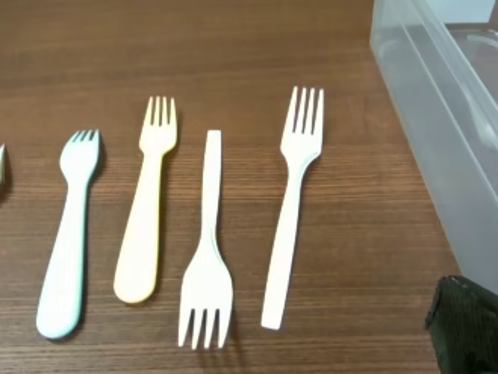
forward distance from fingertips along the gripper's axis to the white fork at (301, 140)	228 mm
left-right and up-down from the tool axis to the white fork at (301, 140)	68 mm to the right, 85 mm down
